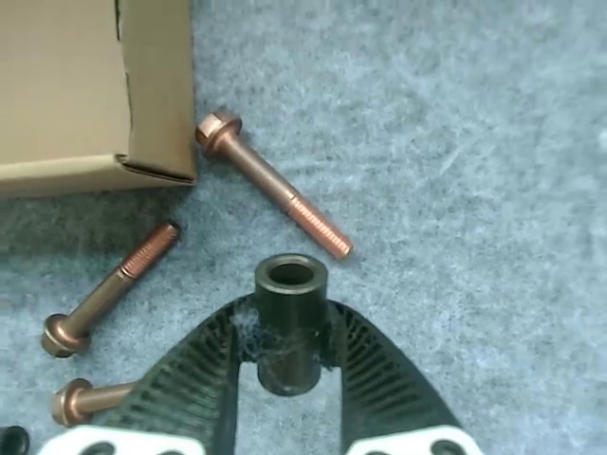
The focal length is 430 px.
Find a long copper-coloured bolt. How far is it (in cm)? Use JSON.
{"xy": [218, 132], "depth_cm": 16.1}
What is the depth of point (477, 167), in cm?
15.7
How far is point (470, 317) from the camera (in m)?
0.159
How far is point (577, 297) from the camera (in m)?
0.152
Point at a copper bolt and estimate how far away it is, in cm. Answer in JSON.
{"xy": [77, 402], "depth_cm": 17.8}
